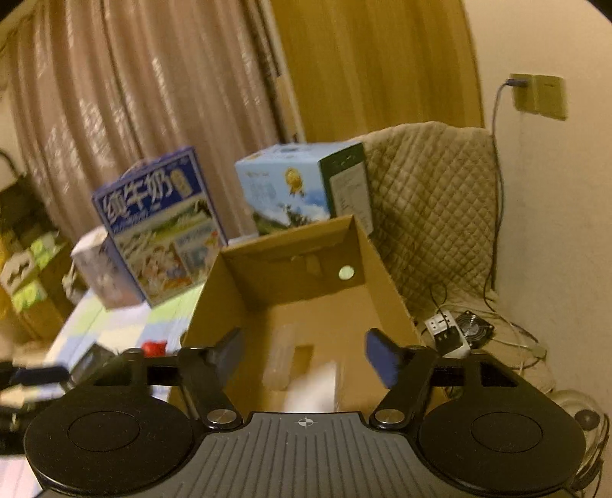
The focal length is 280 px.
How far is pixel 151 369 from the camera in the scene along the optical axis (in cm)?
7.7

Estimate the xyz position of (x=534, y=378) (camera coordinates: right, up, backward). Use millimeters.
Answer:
(562, -276, -493)

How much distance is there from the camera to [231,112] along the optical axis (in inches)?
49.54

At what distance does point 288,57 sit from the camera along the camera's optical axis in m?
0.52

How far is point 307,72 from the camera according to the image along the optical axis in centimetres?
53.9

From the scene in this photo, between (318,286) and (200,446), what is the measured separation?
41.5 centimetres

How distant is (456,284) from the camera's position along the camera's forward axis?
75.7 cm

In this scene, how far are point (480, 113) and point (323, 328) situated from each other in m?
0.69

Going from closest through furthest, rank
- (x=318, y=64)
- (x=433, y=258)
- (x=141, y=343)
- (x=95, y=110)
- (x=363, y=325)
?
(x=363, y=325), (x=141, y=343), (x=318, y=64), (x=433, y=258), (x=95, y=110)

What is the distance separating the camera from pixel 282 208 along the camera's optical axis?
57.2cm

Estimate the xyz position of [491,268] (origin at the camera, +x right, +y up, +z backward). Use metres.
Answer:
(0.569, -0.010, -0.745)

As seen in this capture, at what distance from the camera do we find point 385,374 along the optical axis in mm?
98

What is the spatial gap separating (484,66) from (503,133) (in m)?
0.19

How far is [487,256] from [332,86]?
618 millimetres

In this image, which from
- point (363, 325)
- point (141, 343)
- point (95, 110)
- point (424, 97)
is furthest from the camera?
point (95, 110)

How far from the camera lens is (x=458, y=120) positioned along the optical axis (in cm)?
60.3

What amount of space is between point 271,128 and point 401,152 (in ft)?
2.88

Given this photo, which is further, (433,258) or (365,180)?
(433,258)

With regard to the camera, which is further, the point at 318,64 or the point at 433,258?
the point at 433,258

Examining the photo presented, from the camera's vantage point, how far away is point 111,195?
0.43 metres

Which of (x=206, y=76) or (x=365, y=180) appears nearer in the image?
(x=365, y=180)

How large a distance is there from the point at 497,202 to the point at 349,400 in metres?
0.68

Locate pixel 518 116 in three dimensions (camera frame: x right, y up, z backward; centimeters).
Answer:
(49.4, 34.5, -46.1)
